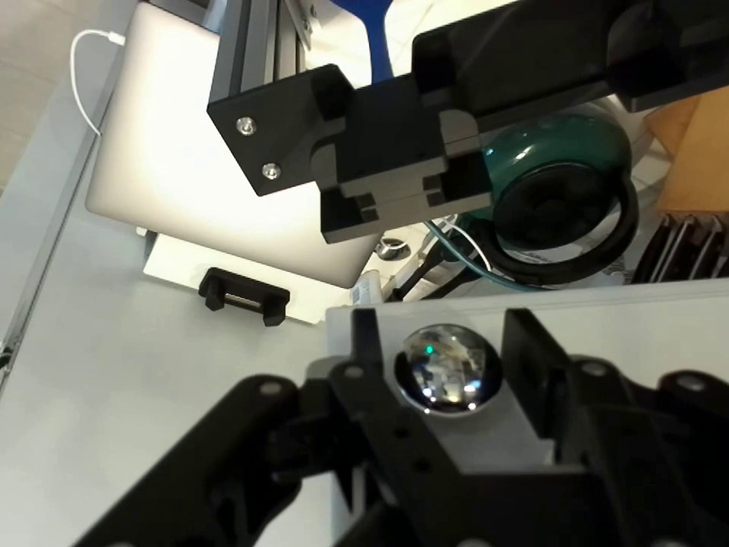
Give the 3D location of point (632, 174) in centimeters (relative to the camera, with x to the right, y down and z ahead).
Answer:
(33.2, -12.3, 70.7)

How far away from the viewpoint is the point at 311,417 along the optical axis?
116mm

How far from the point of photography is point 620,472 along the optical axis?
0.09 m

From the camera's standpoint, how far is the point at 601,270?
24.33 inches

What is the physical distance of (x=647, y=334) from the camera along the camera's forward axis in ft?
0.60

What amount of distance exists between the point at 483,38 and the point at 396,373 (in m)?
0.24

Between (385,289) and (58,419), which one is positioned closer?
(58,419)

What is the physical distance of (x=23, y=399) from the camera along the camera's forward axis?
2.169ft

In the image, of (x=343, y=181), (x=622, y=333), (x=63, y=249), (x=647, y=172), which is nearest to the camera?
(x=622, y=333)

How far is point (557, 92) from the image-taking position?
1.153 ft

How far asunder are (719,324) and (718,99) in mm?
549

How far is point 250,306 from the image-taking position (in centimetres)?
87.9

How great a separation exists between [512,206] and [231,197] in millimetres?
330

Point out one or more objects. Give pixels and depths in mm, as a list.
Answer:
- door [651, 323]: 186 mm
- dark green kettle [557, 153]: 614 mm
- black-topped stand [386, 137]: 304 mm
- laptop [196, 153]: 620 mm

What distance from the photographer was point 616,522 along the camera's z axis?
78mm

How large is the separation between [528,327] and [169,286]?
791 millimetres

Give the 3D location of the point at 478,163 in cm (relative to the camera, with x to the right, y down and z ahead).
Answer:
(6.4, -6.1, 31.5)

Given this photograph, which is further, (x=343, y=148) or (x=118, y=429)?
(x=118, y=429)
